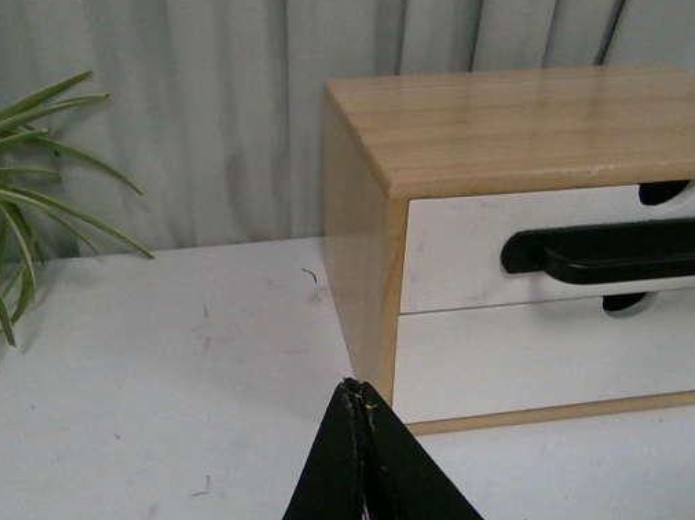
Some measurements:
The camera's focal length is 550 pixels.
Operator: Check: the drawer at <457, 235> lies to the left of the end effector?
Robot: no
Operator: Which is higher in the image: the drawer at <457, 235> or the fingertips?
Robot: the drawer at <457, 235>
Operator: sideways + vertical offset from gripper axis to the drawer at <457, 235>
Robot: 8.9 centimetres to the right, then 7.6 centimetres down
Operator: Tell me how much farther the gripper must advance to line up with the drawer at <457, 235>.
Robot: 20.9 centimetres
